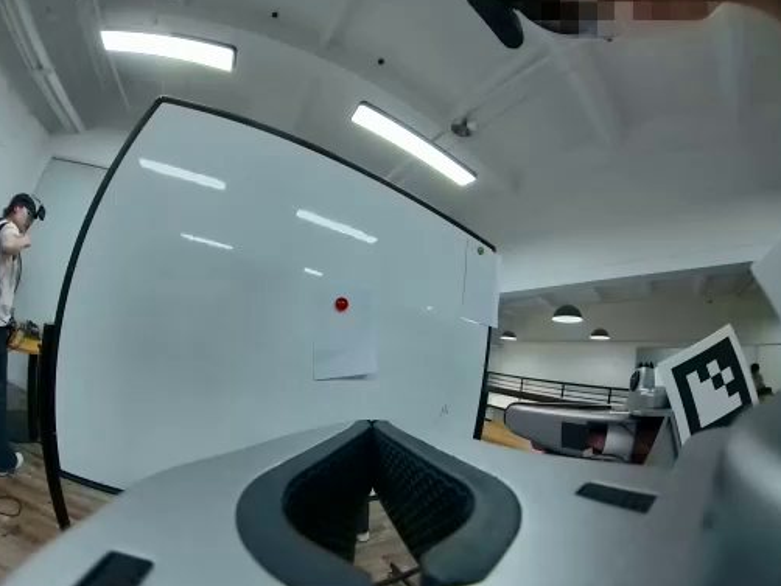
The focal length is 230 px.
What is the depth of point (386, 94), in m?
1.77
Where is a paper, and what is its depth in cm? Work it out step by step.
Position in the image: (343, 333)
Endpoints: (345, 289), (345, 376)
Apparent size = 376 - 289 = 87 px
True size ≈ 20.1 cm
Depth = focal length · true size / apparent size = 230 · 20.1 / 87 = 53.1 cm
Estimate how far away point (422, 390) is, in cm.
63.2
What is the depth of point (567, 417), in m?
0.14
